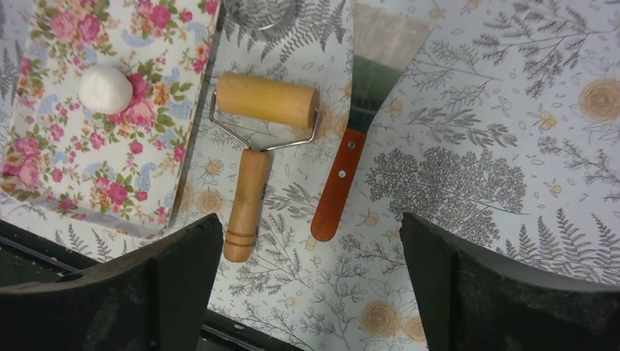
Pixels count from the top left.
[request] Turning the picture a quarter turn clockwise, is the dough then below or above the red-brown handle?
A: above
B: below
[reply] A
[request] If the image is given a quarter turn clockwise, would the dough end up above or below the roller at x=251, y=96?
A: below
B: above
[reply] B
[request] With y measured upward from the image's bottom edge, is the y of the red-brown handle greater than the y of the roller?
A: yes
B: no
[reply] B
